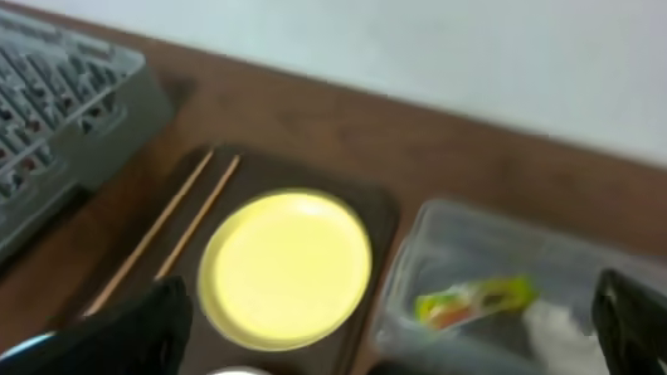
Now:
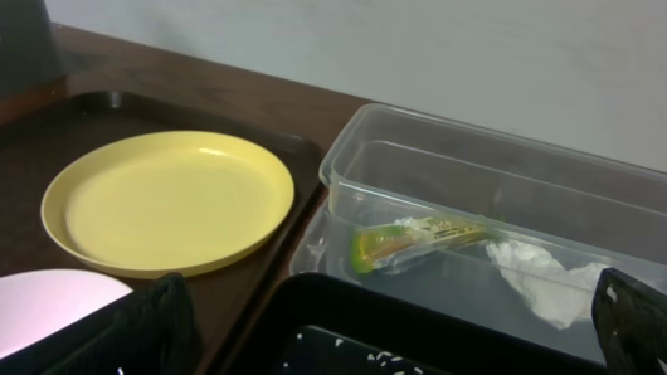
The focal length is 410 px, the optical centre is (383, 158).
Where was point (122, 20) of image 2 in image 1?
[203, 35]
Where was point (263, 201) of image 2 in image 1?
[348, 263]
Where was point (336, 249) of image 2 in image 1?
[405, 323]
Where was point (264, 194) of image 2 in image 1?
[348, 254]
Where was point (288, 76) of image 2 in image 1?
[356, 85]
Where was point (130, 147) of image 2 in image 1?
[243, 216]
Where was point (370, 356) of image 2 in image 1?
out of view
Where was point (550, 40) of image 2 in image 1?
[619, 67]
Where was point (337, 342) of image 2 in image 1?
out of view
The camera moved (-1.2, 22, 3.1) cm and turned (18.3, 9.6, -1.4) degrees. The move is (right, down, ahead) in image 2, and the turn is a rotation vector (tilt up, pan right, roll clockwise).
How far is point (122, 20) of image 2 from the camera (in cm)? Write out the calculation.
In image 1: (203, 35)
Lens distortion: small
Corrected for the turn = (203, 35) rotated by (-18.3, -9.6, 1.4) degrees = (126, 160)
Parallax in y = 160 - 20 = 140 px
Pixels from centre = 160 - 158 = 2 px
Depth = (focal length · move down - pixels from centre · move ahead) / parallax = (410 · 22 - 2 · 3.1) / 140 = (9020 - 6.2) / 140 = 9013.8 / 140 = 64.4 cm
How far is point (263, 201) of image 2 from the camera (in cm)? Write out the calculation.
In image 1: (348, 263)
Lens distortion: small
Corrected for the turn = (348, 263) rotated by (-18.3, -9.6, 1.4) degrees = (261, 426)
Parallax in y = 426 - 201 = 225 px
Pixels from centre = 426 - 158 = 268 px
Depth = (focal length · move down - pixels from centre · move ahead) / parallax = (410 · 22 - 268 · 3.1) / 225 = (9020 - 830.8) / 225 = 8189.2 / 225 = 36.4 cm
